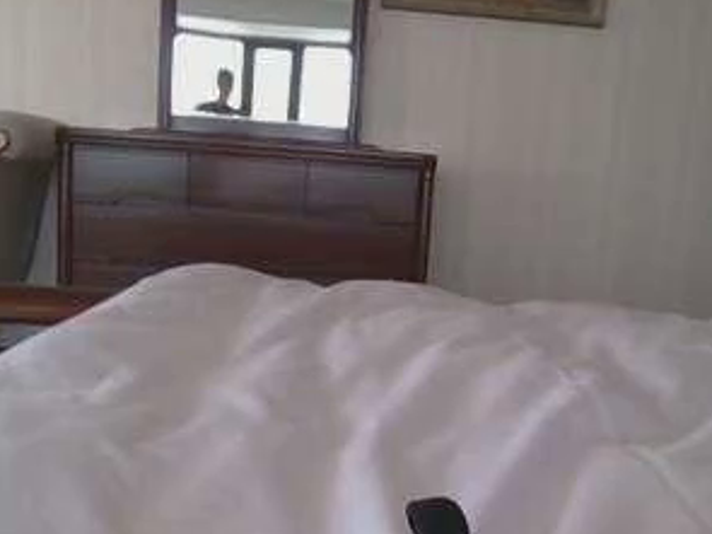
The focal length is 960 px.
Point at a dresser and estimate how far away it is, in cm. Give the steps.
Pixel: (153, 199)
Opposite edges: (59, 207), (428, 219)
Size in pixels = sqrt((428 - 59)**2 + (219 - 207)**2) = 369 px
True size ~ 113.9 cm
Distance from the camera = focal length * true size / size in pixels = 960 * 113.9 / 369 = 296.3 cm
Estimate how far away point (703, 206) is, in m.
3.602
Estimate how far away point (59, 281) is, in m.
2.987
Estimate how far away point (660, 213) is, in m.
3.593
